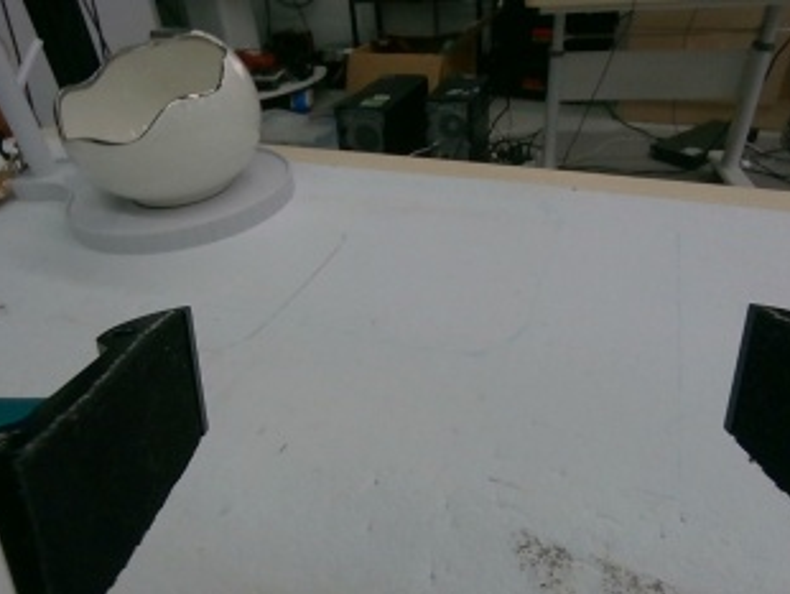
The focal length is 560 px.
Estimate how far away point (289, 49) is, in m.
2.79
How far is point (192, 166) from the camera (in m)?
0.36
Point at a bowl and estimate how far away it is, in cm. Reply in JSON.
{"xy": [159, 121], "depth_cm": 33.6}
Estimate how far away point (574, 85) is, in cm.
163.4
